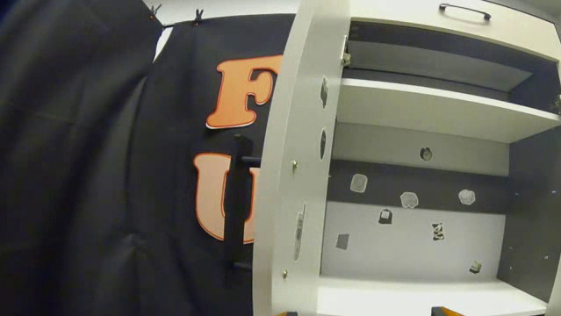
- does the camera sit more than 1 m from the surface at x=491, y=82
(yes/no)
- no
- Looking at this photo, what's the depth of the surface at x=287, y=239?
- Estimated at 23.9 cm.
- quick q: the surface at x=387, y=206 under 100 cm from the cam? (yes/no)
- yes
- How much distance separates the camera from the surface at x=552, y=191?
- 37.5 cm from the camera.
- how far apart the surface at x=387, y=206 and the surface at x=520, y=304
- Close to 45.3 cm.
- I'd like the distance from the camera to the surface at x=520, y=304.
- 33.4 cm.
